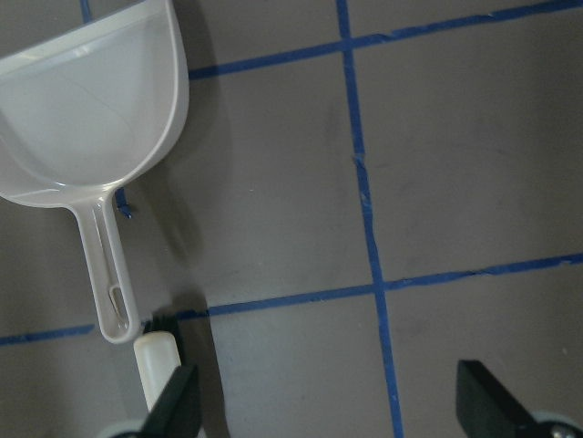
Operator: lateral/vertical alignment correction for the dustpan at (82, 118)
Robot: Adjust 232 millimeters left and 137 millimeters up.
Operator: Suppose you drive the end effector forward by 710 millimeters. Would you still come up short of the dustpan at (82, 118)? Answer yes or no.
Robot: no
